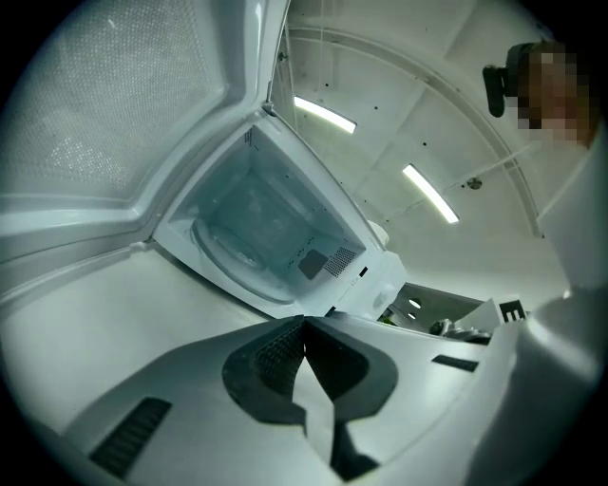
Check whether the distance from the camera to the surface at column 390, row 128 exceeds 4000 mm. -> No
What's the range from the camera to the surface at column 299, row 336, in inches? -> I'd estimate 3.7 in.
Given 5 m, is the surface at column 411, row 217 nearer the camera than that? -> Yes
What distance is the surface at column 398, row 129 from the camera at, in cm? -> 176.4 cm, roughly.
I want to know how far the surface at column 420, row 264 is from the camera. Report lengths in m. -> Roughly 3.406 m.
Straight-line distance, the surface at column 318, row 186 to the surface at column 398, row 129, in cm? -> roughly 290.5 cm
